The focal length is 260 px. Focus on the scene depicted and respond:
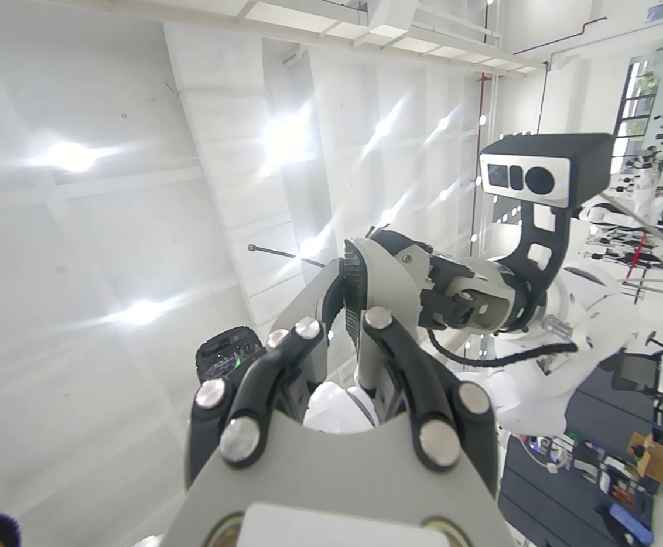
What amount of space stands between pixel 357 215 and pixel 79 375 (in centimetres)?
318.9

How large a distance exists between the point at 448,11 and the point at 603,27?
7.464 feet

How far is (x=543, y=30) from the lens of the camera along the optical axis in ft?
12.49

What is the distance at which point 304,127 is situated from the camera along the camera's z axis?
279.8 cm

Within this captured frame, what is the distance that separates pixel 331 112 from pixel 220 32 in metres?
1.27

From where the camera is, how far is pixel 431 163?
4.38 m

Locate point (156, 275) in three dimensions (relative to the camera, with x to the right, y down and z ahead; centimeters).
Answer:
(-155.7, 0.4, 239.9)

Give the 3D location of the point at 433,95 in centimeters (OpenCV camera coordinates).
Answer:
(165.5, -290.6, 394.7)

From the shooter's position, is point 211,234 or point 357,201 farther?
point 357,201

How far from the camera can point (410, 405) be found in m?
0.07

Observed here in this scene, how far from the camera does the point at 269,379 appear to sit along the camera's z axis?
0.08 m

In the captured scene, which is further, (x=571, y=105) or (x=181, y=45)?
(x=571, y=105)

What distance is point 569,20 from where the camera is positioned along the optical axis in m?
3.54

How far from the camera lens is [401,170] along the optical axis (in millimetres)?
3924

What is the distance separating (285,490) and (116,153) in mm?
2744

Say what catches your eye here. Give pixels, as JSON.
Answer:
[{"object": "zip tie", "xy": [277, 252]}]

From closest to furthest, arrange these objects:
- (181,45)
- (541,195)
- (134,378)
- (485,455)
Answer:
(485,455), (541,195), (181,45), (134,378)

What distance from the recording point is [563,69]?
4.10 m
